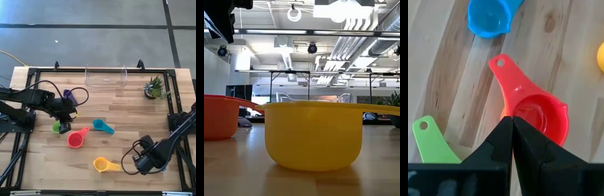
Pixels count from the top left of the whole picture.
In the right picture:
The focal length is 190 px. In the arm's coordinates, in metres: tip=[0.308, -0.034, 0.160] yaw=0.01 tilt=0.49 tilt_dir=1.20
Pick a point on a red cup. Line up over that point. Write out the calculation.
Red cup: at (538, 111)
Going straight down, the gripper lands at: (481, 118)
Error right in the picture ≈ 0.081 m
Error up in the picture ≈ 0.009 m
Picture right, in the arm's axes = (cos(yaw), sin(yaw)) = (cos(0.01), sin(0.01)) = (1.000, 0.010)
Picture up, in the arm's axes = (-sin(yaw), cos(yaw)) = (-0.010, 1.000)
Move = error right × picture right + error up × picture up = 0.081 × (1.000, 0.010) + 0.009 × (-0.010, 1.000) = (0.081, 0.010) m
Target = tip + move = (0.308, -0.034) + (0.081, 0.010) = (0.389, -0.024) m
Distance to move = √(0.081² + 0.010²) = 0.082 m
Lined up before moving (within 0.02 m)? 0.082 ≥ 0.02, so no
